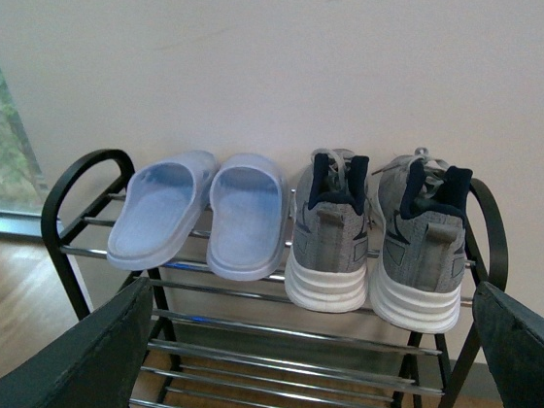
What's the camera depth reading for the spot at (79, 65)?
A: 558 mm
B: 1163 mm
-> A
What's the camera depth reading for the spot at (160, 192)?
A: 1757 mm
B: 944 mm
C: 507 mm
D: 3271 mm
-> C
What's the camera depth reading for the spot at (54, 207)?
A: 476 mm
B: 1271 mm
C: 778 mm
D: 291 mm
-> A
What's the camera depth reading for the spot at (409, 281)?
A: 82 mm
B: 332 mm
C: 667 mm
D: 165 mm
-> B
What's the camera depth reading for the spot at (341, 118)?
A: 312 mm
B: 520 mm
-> B
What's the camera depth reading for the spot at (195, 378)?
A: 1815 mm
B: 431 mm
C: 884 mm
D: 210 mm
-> C
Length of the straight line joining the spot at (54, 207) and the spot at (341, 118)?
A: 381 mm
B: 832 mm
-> A
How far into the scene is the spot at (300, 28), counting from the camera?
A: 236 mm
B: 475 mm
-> B
